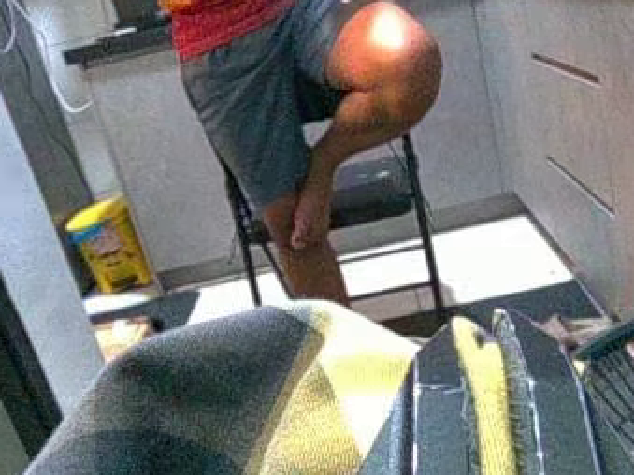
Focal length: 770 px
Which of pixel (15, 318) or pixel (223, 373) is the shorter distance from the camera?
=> pixel (223, 373)
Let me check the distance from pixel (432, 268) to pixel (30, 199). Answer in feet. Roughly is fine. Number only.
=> 3
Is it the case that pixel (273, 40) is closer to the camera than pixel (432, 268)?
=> yes
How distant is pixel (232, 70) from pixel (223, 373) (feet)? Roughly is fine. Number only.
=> 4
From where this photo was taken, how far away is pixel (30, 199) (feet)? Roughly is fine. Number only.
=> 4
